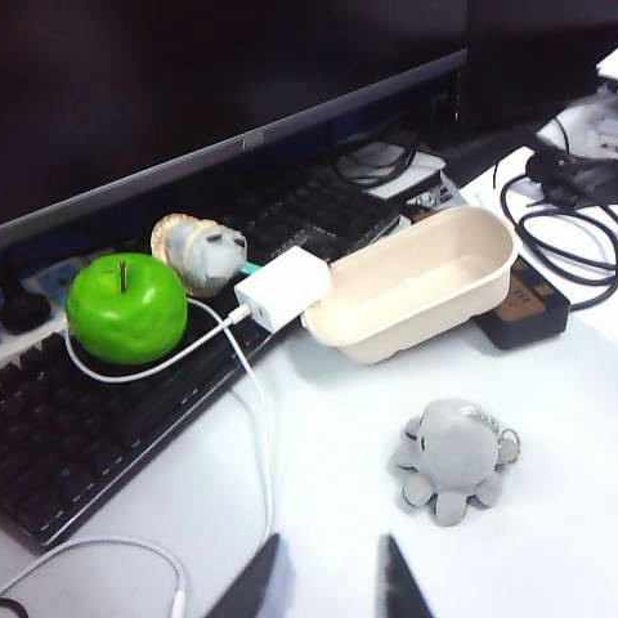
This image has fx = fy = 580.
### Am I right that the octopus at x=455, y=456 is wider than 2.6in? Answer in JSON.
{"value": true}

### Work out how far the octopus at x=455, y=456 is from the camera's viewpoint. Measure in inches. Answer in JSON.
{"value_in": 15.1}

